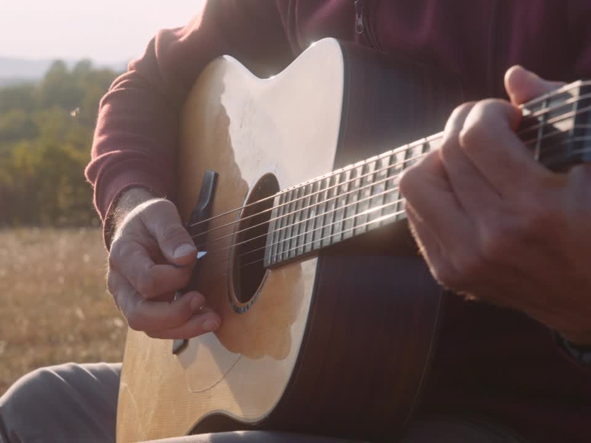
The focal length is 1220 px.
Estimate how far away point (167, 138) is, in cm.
111.9
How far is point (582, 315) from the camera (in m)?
0.633
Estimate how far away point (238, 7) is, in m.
1.104
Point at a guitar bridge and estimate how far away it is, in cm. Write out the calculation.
Pixel: (199, 235)
Edges: (176, 354), (210, 170)
Span in the image = √((210 - 176)² + (354 - 170)²) = 187 px
Physical span ≈ 15.2 cm
Distance = focal length × physical span / span in the image = 1220 × 15.2 / 187 = 99.2 cm
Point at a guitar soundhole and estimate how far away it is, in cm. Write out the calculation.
Pixel: (251, 244)
Edges: (239, 312), (266, 175)
Span in the image = √((266 - 239)² + (312 - 175)²) = 140 px
Physical span ≈ 10.3 cm
Distance = focal length × physical span / span in the image = 1220 × 10.3 / 140 = 89.8 cm
